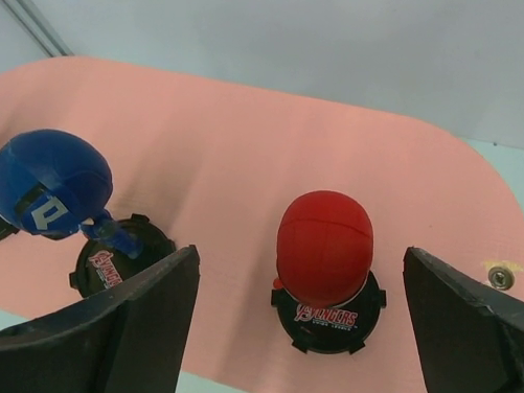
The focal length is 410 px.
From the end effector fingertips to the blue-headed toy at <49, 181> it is ten centimetres.
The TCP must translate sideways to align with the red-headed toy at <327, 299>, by one centimetre right.
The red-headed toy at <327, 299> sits fifteen centimetres from the camera.
